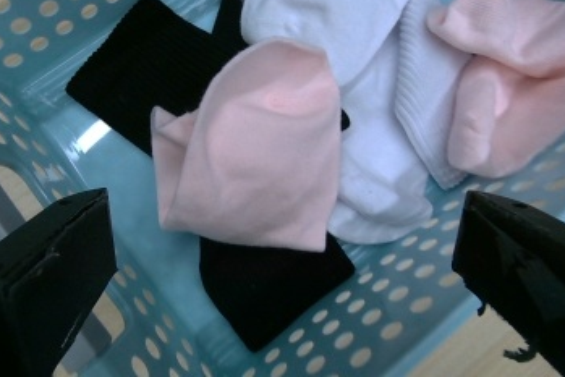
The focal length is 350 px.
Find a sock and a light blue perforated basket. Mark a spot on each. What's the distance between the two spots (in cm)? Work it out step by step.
Sock: at (246, 154), depth ≈ 15.4 cm
Light blue perforated basket: at (2, 42), depth ≈ 16.0 cm
Difference across the image ≈ 12.4 cm
Depth difference = 16.0 - 15.4 = 0.6 cm
Distance = √(difference across the image² + depth difference²) = √(12.4² + 0.6²) = 12.4 cm
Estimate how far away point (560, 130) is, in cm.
16.7
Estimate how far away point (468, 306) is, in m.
0.117
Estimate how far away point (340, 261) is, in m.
0.188
